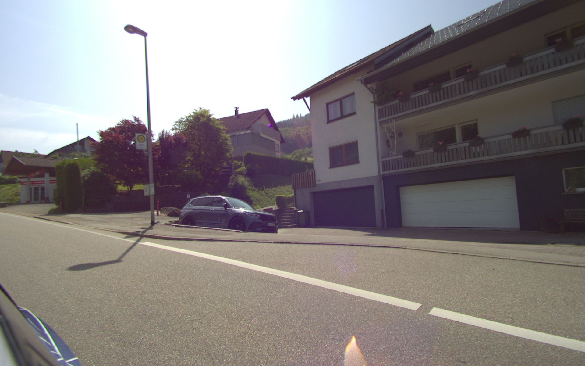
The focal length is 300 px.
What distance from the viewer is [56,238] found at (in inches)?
382

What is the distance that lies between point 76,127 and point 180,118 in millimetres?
8743

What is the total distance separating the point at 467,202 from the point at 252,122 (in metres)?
32.0

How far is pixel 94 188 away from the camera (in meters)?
23.8

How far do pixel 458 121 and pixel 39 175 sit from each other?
46.0m

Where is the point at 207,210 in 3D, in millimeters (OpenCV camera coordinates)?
(-3219, 1112, 12192)

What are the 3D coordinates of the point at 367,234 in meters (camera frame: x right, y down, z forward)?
(3.56, 2.29, 13.65)

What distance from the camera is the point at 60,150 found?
6662cm

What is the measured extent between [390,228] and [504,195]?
5.09 metres

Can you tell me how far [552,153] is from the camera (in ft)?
35.0

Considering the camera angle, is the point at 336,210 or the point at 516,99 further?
the point at 336,210

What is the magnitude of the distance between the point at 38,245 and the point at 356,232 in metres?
12.0

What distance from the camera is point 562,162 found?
1050cm

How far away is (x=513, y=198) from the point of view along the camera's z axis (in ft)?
38.9

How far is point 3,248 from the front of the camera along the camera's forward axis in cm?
794

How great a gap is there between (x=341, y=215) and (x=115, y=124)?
20.5 m

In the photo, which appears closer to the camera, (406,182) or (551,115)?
(551,115)

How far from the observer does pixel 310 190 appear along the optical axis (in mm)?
19962

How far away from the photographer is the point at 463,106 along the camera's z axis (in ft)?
44.6

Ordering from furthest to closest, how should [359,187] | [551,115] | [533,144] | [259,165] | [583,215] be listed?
[259,165], [359,187], [551,115], [533,144], [583,215]

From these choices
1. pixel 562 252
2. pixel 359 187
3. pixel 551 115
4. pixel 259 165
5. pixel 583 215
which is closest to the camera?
pixel 562 252

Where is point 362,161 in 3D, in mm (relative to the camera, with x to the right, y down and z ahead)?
(4138, -1099, 16851)

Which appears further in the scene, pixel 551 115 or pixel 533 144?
pixel 551 115
